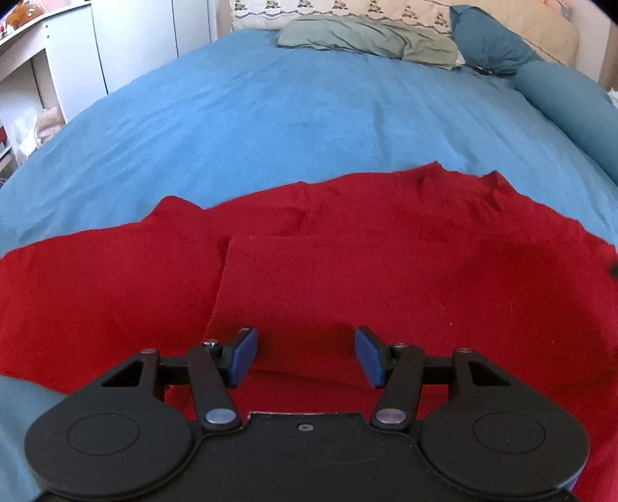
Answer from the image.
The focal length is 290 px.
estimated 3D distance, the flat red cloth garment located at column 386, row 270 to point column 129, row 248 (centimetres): 18
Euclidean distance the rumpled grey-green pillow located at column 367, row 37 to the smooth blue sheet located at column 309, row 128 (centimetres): 73
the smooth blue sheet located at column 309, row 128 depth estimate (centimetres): 30
